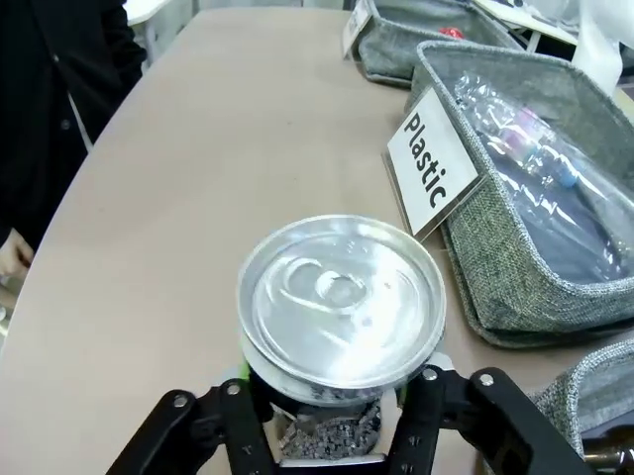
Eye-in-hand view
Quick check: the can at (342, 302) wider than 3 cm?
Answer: Yep
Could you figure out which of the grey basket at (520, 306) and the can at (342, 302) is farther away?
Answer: Probably the grey basket.
